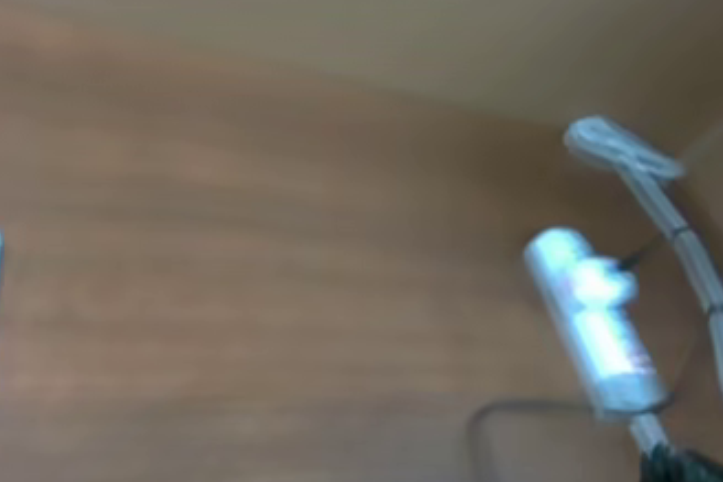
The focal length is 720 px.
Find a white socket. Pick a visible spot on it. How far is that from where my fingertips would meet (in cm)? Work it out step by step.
Where the fingertips would meet: at (316, 479), depth ≈ 9.5 cm
White socket: at (594, 322), depth ≈ 72.1 cm
Ahead = object depth - fingertip depth = 72.1 - 9.5 = 62.6 cm
Right of the fingertips ≈ 27.4 cm
Down from the fingertips ≈ 6.3 cm
Distance = √(ahead² + right² + down²) = √(62.6² + 27.4² + 6.3²) = 68.6 cm
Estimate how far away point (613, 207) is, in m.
0.93
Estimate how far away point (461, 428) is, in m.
0.59
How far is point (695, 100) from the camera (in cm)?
101.2
